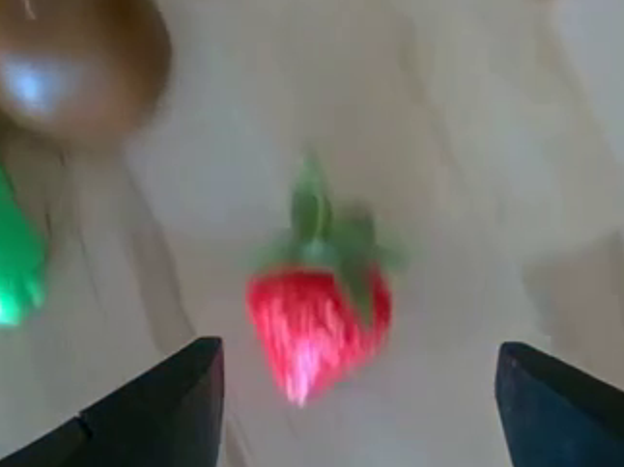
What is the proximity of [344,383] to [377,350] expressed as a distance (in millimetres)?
12

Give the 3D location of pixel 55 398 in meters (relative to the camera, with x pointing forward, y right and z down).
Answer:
(0.149, -0.063, 0.040)

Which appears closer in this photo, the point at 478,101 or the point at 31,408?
the point at 31,408

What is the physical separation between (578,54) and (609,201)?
0.140ft

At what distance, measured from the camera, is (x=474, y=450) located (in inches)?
6.03

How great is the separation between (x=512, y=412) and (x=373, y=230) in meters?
0.072

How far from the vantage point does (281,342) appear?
0.134 m

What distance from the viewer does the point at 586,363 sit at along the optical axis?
160 mm

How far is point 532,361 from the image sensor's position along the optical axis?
9.6cm

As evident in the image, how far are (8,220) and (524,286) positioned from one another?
130 millimetres

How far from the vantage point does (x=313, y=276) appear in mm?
133

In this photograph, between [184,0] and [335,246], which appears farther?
[184,0]

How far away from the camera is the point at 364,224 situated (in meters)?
0.163

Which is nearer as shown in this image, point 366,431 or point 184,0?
point 366,431

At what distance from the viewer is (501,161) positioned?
170mm

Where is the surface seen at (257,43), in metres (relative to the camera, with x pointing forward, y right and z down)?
(0.173, -0.015, -0.051)

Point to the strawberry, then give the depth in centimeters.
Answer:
(317, 313), 13.0 centimeters

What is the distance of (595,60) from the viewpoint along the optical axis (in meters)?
0.178
